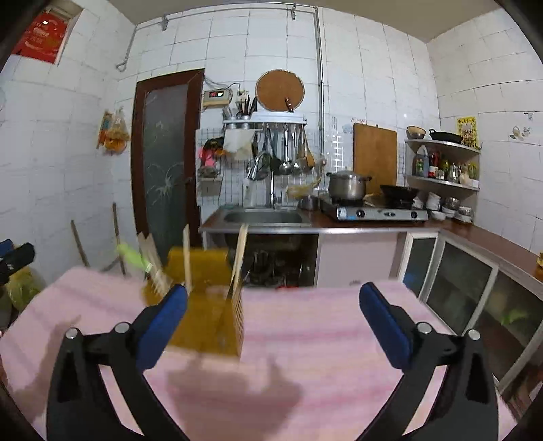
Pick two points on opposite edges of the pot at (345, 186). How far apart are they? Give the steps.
Actual size ≈ 17.7 cm
Opposite edges: (347, 200), (349, 170)
Apparent size = √((349 − 347)² + (200 − 170)²) = 30 px
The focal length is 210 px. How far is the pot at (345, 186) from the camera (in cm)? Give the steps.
Distance from the camera = focal length × actual size / apparent size = 210 × 17.7 / 30 = 123.9 cm
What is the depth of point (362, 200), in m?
1.214
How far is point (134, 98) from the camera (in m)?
1.280
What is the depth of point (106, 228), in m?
1.400
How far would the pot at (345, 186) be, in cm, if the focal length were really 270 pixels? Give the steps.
Distance from the camera = focal length × actual size / apparent size = 270 × 17.7 / 30 = 159.3 cm
